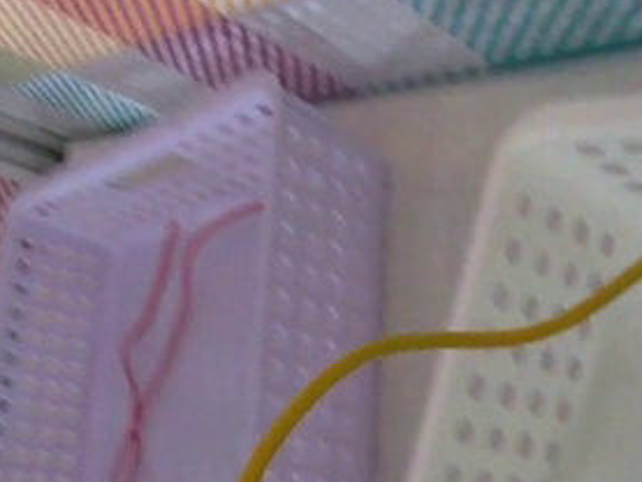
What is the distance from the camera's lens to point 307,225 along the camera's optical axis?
39.5 cm

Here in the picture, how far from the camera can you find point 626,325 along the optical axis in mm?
334

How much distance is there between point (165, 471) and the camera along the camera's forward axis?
1.658 feet

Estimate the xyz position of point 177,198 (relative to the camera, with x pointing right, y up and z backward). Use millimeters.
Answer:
(-83, 25, -525)

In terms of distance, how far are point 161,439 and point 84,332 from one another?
100mm

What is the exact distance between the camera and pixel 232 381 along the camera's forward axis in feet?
1.589

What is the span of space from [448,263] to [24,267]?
28.0 cm

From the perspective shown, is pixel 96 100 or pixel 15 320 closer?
pixel 15 320

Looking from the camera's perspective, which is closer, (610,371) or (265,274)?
(610,371)

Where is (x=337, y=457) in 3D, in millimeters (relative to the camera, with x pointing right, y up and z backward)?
(7, -92, -383)

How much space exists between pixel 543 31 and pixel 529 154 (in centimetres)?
12.2

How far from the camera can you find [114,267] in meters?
0.594

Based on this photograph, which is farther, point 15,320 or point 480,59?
point 15,320

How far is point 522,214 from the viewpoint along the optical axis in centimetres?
30.3

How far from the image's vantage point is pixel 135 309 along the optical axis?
56.9 cm

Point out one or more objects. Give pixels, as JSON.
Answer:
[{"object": "yellow wire", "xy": [383, 344]}]

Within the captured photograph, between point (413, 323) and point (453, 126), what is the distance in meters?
0.092

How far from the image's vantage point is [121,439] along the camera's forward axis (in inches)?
21.40
